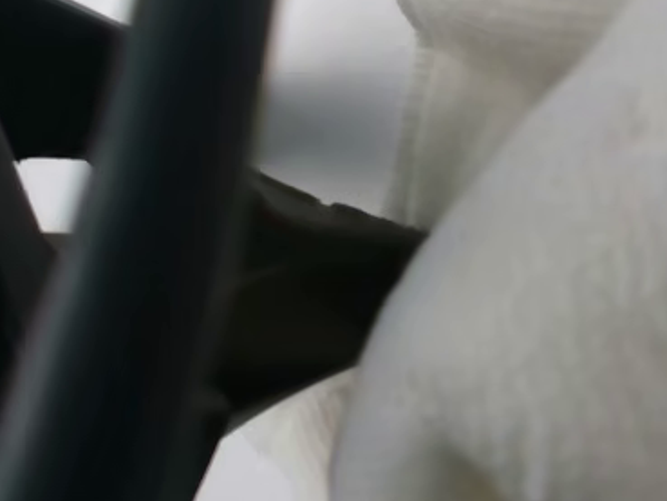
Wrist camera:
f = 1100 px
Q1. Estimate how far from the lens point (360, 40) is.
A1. I'd estimate 20.4 cm.

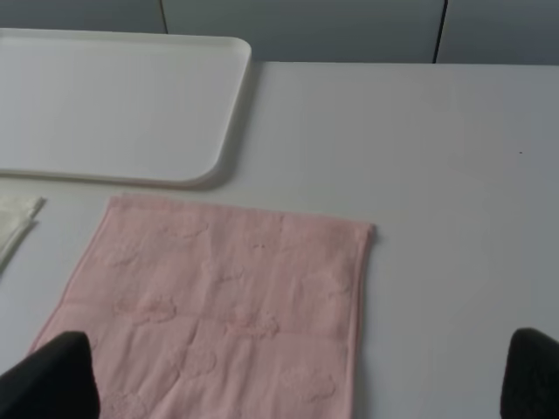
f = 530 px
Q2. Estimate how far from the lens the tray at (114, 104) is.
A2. I'd estimate 59.2 cm.

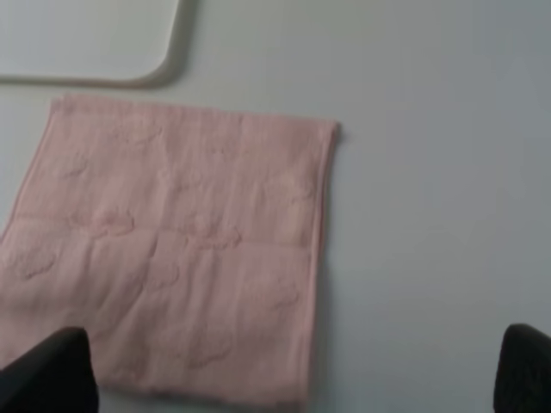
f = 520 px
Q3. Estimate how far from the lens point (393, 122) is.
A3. I'd estimate 43.8 cm.

